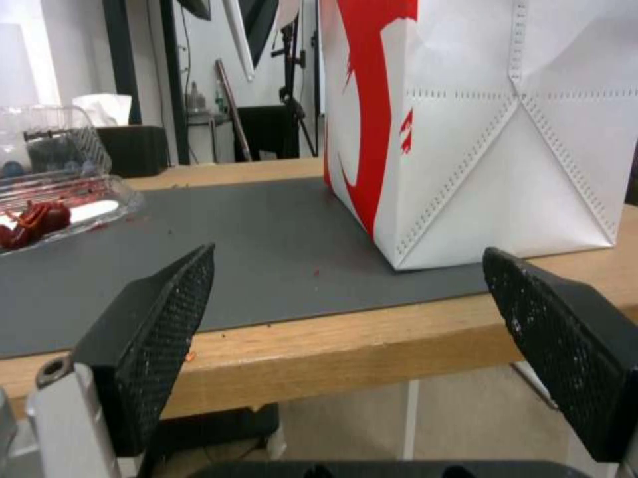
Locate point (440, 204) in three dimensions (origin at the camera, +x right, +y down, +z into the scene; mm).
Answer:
(85, -18, 227)

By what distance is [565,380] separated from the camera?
0.267 feet

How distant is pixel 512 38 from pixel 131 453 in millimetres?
255

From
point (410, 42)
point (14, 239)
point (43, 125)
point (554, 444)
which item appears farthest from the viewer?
point (554, 444)

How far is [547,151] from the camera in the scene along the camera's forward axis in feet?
0.75

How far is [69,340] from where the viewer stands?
189 mm

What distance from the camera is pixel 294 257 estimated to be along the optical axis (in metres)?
0.27

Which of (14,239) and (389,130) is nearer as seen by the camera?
(389,130)

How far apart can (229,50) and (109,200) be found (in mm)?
2482

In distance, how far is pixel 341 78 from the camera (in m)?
0.31

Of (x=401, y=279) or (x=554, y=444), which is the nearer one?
(x=401, y=279)

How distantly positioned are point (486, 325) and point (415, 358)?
42mm

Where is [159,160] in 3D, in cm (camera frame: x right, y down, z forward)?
(-35.7, -13.0, 71.3)

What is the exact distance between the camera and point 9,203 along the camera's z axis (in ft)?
1.25

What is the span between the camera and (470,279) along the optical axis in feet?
0.72

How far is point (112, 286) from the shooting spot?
248 mm

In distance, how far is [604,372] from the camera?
0.07 metres

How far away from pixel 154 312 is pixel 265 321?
10.9cm

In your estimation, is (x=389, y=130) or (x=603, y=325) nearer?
(x=603, y=325)

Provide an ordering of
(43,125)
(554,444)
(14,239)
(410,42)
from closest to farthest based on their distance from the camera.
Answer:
(410,42) → (14,239) → (43,125) → (554,444)

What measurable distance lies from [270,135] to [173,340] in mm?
2731

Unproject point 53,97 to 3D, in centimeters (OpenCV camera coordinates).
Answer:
(-58.7, -23.3, 70.2)

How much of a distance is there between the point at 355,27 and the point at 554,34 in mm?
143
